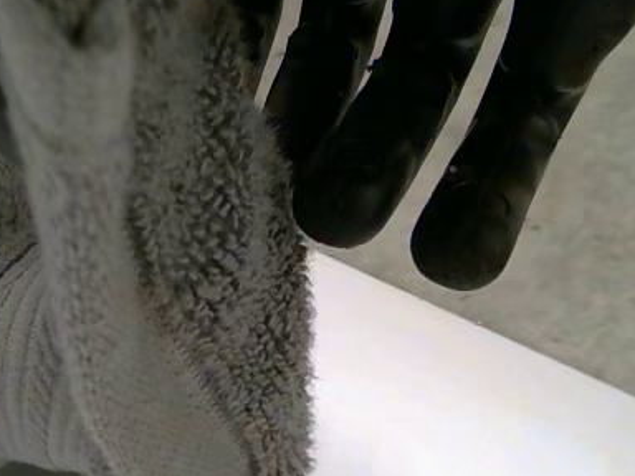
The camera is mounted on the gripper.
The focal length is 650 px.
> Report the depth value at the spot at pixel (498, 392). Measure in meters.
0.530 meters
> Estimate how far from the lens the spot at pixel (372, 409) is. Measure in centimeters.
42.4 centimeters
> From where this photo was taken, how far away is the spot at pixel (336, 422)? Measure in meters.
0.390 meters
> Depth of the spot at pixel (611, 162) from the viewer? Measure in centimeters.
61.0 centimeters
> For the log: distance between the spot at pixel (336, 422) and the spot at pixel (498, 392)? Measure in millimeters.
194 millimeters
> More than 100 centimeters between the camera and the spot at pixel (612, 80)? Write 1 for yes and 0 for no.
0
